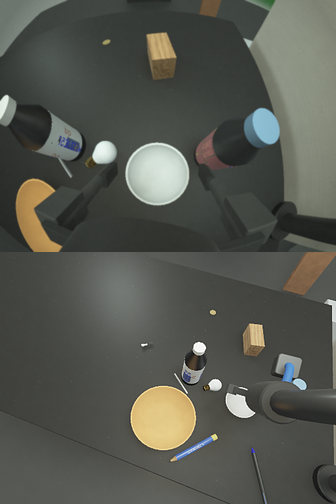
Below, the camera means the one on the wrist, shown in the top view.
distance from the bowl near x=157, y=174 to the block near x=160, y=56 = 20 centimeters
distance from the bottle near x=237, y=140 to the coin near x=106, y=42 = 40 centimeters
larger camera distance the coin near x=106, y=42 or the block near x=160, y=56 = the coin
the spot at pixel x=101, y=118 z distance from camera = 24 centimeters
